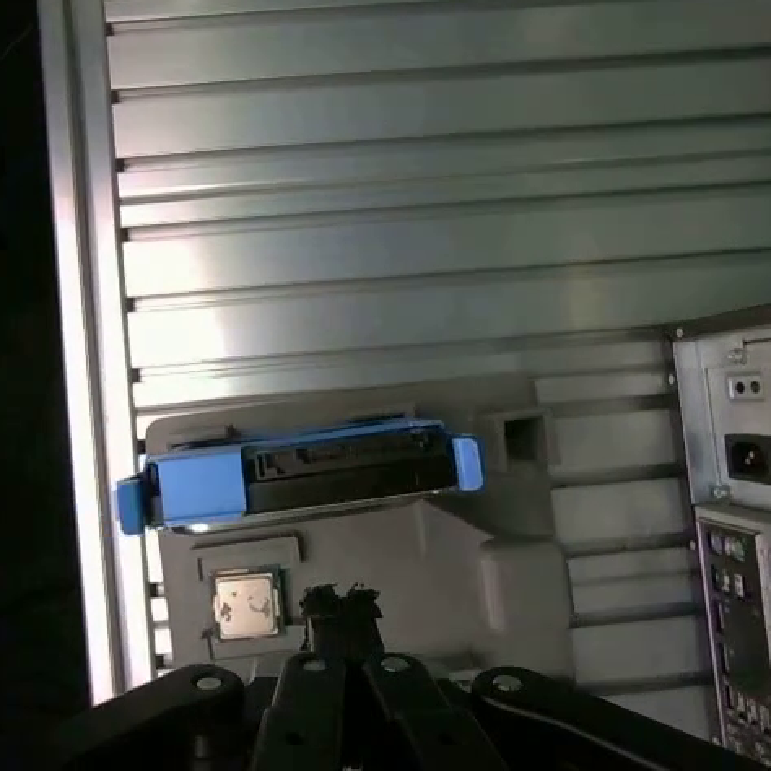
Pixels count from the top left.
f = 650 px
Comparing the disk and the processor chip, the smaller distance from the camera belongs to the disk.
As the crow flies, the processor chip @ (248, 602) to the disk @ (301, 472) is 157 mm.
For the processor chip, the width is 36 mm.
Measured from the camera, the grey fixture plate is 214 mm away.
